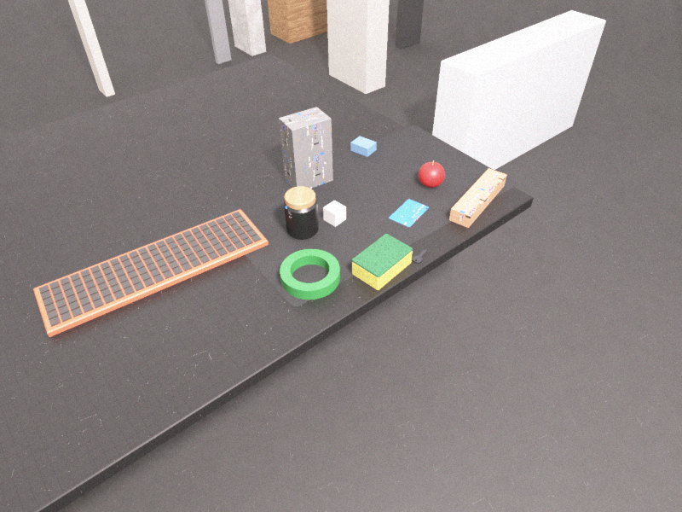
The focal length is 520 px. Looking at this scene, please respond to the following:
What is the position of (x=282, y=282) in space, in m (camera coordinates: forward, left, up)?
(0.993, 0.111, -0.049)

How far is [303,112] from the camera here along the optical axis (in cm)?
117.2

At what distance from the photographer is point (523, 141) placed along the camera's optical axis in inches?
93.66

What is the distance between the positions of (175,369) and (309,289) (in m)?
0.269

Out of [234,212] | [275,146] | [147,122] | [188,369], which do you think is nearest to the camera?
[188,369]

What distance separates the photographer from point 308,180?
4.003 feet

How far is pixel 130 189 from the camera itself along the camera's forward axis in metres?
1.246

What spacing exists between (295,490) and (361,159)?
0.855 meters

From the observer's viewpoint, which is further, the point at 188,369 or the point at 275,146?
the point at 275,146

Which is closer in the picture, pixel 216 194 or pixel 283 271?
pixel 283 271

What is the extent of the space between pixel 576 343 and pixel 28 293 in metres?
1.502

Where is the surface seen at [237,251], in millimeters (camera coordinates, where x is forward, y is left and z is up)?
(1061, 210, 10)

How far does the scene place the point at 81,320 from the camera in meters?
0.938

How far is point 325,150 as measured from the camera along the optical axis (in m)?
1.194

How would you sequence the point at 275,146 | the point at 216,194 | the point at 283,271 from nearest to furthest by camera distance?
the point at 283,271 → the point at 216,194 → the point at 275,146

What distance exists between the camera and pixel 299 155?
1164mm

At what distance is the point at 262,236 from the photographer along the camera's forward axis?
3.585 ft

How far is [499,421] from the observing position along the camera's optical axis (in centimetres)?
145.1

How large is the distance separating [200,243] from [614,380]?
125.6 cm

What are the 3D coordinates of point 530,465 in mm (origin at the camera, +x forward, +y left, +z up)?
(1360, -494, -545)

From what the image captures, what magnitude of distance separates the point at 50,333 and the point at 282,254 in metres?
0.442

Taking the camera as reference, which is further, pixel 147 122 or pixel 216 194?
pixel 147 122

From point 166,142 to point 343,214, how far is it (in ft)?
1.925
